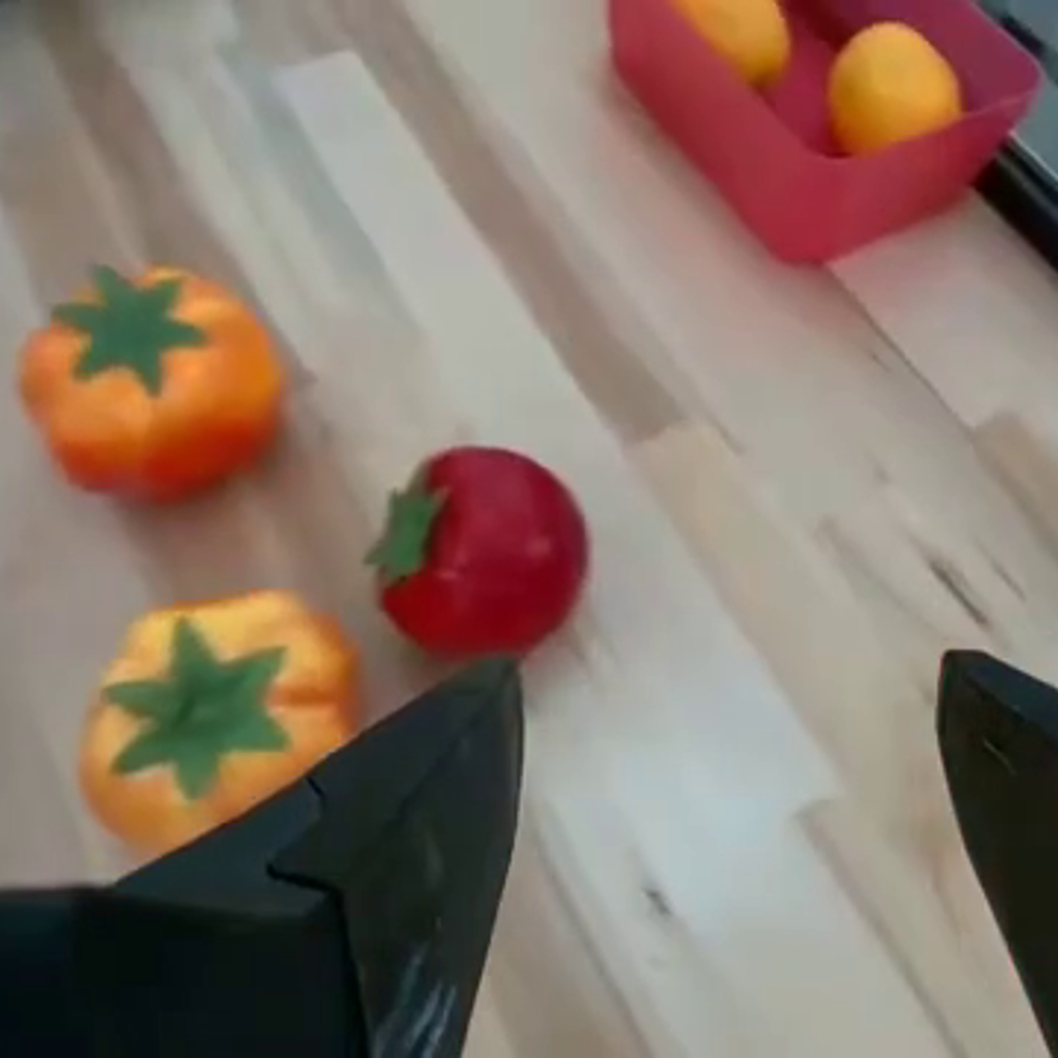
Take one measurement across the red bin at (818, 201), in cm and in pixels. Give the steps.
Actual size ≈ 15.3 cm
Edge pixels: (665, 130), (1009, 130)
Size in pixels = 1009 − 665 = 344 px
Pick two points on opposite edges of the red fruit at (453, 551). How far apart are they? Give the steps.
Actual size ≈ 6.7 cm
Edge pixels: (371, 551), (586, 551)
Size in pixels = 586 − 371 = 215 px
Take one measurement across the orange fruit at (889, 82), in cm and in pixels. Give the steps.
Actual size ≈ 5.2 cm
Edge pixels: (830, 103), (947, 62)
Size in pixels = √((947 − 830)² + (103 − 62)²) = 124 px
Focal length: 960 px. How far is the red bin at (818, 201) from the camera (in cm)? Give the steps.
Distance = focal length × actual size / size in pixels = 960 × 15.3 / 344 = 42.7 cm
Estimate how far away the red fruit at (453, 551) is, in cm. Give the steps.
Distance = focal length × actual size / size in pixels = 960 × 6.7 / 215 = 29.9 cm
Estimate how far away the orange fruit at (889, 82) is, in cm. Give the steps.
Distance = focal length × actual size / size in pixels = 960 × 5.2 / 124 = 40.3 cm
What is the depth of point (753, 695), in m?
0.33
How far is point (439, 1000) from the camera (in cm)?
7.8
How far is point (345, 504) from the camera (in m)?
0.35
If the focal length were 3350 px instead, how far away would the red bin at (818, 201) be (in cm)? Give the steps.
Distance = focal length × actual size / size in pixels = 3350 × 15.3 / 344 = 149.0 cm
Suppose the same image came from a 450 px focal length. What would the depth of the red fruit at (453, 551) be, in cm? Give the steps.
Distance = focal length × actual size / size in pixels = 450 × 6.7 / 215 = 14.0 cm
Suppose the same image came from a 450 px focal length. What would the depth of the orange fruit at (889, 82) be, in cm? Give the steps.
Distance = focal length × actual size / size in pixels = 450 × 5.2 / 124 = 18.9 cm
